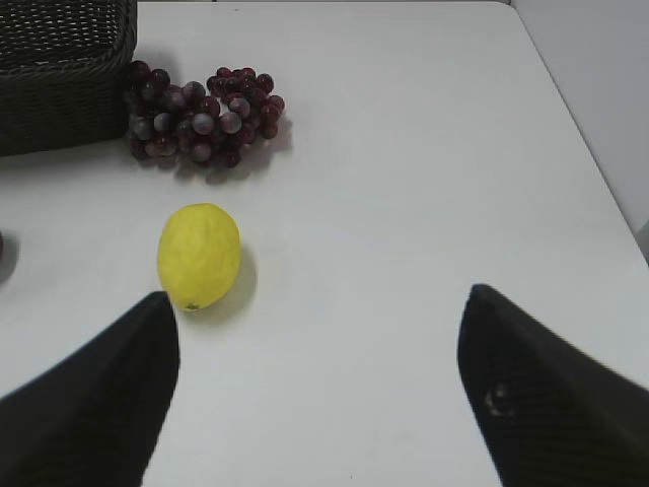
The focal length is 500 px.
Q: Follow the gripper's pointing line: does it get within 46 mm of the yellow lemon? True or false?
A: False.
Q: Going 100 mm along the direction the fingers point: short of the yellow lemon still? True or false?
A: True.
